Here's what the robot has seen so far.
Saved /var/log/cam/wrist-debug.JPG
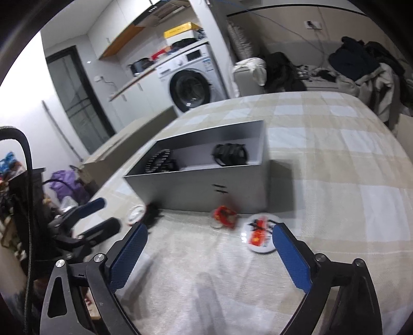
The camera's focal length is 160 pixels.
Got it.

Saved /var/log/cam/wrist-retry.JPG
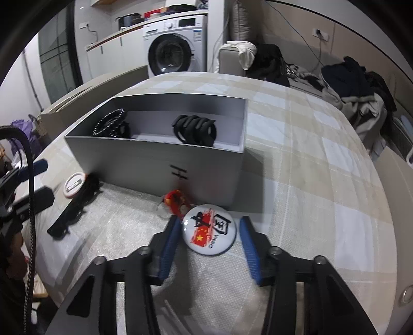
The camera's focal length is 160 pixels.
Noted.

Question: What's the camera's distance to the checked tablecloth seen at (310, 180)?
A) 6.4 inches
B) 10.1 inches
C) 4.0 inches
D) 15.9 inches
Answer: A)

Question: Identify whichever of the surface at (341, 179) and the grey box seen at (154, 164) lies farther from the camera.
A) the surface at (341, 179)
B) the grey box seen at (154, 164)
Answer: A)

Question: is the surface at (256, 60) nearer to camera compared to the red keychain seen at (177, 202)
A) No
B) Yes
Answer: A)

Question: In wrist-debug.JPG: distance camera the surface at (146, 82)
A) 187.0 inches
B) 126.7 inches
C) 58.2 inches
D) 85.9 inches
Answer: C)

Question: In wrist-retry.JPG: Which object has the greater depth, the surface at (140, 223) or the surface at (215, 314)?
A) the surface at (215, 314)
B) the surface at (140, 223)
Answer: B)

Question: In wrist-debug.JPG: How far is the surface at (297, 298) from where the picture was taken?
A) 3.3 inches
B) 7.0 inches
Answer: A)

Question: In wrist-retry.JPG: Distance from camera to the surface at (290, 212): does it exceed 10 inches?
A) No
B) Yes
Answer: A)

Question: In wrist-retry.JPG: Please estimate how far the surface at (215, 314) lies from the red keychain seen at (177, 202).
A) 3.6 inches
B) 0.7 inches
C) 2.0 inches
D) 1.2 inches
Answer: A)

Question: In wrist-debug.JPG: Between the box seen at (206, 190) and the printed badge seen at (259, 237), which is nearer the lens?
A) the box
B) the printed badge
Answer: B)

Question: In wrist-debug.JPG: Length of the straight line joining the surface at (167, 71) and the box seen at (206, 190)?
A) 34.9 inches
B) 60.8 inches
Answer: B)

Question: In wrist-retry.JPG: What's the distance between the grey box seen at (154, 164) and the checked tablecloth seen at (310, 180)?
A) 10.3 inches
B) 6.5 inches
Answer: B)

